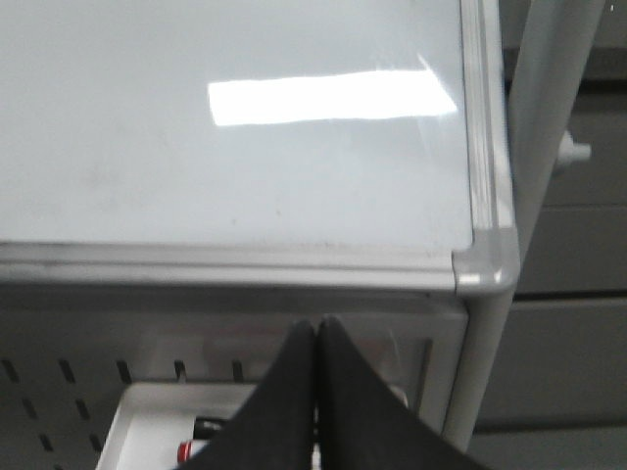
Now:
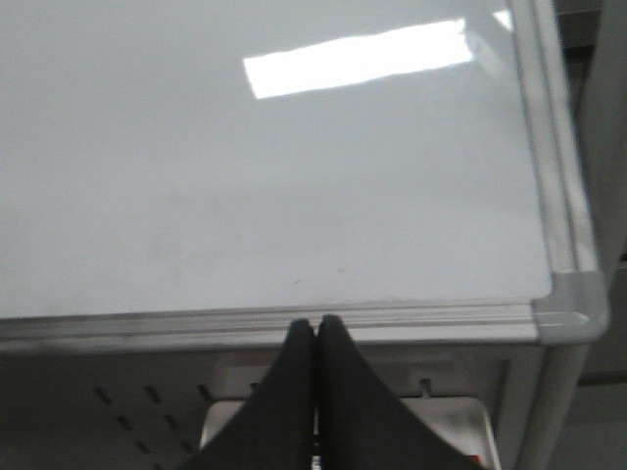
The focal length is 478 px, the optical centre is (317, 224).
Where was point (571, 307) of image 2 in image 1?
[489, 258]
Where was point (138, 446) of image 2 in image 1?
[42, 441]
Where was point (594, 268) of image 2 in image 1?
[510, 224]
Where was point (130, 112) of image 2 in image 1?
[84, 52]
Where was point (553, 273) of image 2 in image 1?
[473, 228]
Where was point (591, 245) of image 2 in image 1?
[507, 204]
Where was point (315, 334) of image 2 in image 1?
on the gripper
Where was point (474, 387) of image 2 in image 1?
[401, 373]
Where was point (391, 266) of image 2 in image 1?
[327, 214]
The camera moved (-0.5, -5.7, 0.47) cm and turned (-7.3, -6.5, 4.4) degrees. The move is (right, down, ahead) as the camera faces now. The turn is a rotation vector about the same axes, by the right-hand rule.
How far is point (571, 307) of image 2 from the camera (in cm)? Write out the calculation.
In image 1: (489, 258)
Lens distortion: small
Corrected for the turn = (489, 258) rotated by (7.3, 6.5, -4.4) degrees = (553, 181)
Disparity in y = 181 − 307 = -126 px
Pixels from centre = 181 − 224 = -43 px
Depth = (focal length × move down − pixels from centre × move ahead) ÷ disparity = (478 × (-5.7) − (-43) × 0.47) ÷ (-126) = (-2724.6 − (-20.21)) ÷ (-126) = -2704.39 ÷ (-126) = 21.5 cm
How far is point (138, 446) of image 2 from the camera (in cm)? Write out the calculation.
In image 1: (42, 441)
Lens distortion: small
Corrected for the turn = (42, 441) rotated by (7.3, 6.5, -4.4) degrees = (134, 378)
Disparity in y = 378 − 446 = -68 px
Pixels from centre = 378 − 224 = 154 px
Depth = (focal length × move down − pixels from centre × move ahead) ÷ disparity = (478 × (-5.7) − 154 × 0.47) ÷ (-68) = (-2724.6 − 72.38) ÷ (-68) = -2796.98 ÷ (-68) = 41.1 cm
